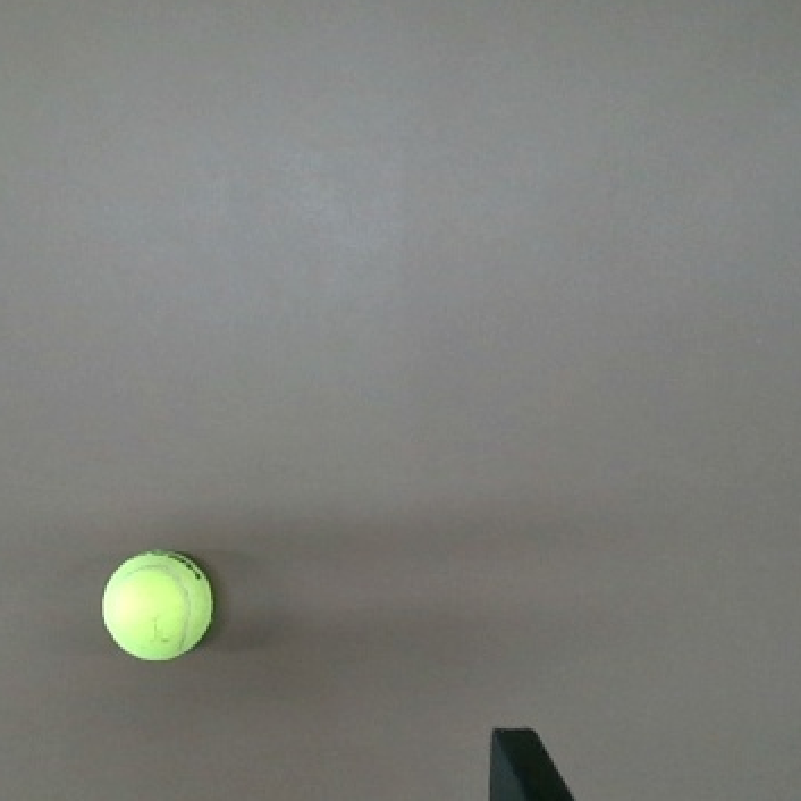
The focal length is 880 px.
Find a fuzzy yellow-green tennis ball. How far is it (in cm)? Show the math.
Pixel: (159, 597)
Endpoints: (103, 605), (212, 605)
Span in the image = 212 - 103 = 109 px
Actual span ≈ 6.4 cm
Depth = focal length × actual span / span in the image = 880 × 6.4 / 109 = 51.7 cm
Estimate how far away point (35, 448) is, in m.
0.560
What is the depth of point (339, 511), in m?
0.556
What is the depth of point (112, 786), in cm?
57.7
